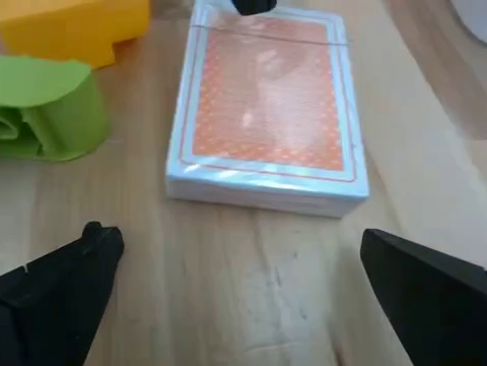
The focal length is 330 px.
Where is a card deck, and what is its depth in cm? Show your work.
Pixel: (268, 107)
Edge pixels: (179, 96), (358, 118)
Span in the image = √((358 − 179)² + (118 − 96)²) = 180 px
Actual span ≈ 6.5 cm
Depth = focal length × actual span ÷ span in the image = 330 × 6.5 ÷ 180 = 11.9 cm
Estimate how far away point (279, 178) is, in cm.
10.6
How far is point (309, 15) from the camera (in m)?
0.143
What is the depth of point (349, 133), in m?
0.115
